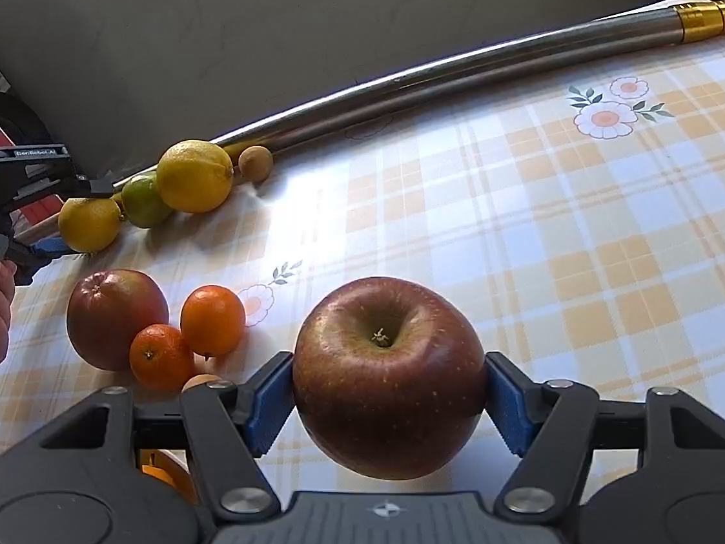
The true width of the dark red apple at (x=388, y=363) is 0.050 m.
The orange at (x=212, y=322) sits 0.239 m from the camera.
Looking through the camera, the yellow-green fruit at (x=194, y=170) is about 0.324 m away.
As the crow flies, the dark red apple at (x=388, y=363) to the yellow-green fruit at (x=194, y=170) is 0.264 m.
